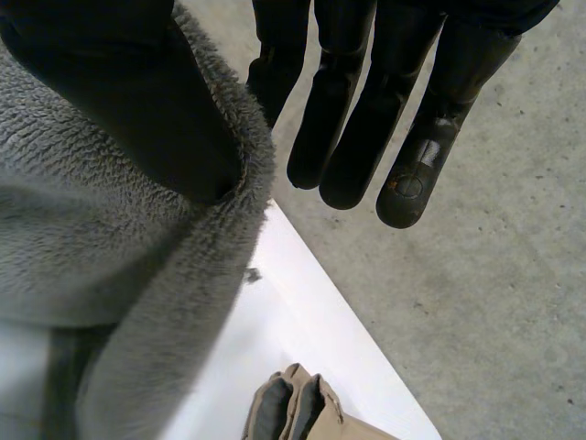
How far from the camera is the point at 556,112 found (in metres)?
0.501

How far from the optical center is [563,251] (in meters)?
0.520

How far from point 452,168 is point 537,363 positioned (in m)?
0.330

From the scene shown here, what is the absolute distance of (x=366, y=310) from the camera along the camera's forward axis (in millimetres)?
662

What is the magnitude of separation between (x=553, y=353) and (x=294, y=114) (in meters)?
0.573

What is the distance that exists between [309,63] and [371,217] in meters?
0.296

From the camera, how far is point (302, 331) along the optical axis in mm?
508

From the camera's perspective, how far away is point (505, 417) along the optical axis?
58.5 centimetres

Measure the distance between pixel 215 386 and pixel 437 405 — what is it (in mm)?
466

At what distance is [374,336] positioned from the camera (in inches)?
26.10

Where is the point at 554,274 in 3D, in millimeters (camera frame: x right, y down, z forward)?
(392, 85, 529)

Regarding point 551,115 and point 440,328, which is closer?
point 551,115

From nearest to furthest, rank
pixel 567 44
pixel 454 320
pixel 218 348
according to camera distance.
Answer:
pixel 218 348 < pixel 567 44 < pixel 454 320

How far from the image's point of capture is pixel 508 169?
1.757ft

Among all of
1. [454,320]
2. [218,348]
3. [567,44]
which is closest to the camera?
[218,348]

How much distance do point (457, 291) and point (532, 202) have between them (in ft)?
0.585

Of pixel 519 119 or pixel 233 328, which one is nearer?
pixel 233 328

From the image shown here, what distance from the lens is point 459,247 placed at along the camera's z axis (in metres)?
0.580

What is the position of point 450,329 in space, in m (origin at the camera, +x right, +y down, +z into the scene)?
(0.270, 0.189, 0.604)

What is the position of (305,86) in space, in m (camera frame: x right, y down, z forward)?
(0.028, -0.236, 0.654)

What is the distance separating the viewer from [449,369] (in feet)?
2.012

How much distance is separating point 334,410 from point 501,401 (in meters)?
0.420

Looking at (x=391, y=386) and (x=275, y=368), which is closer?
(x=275, y=368)
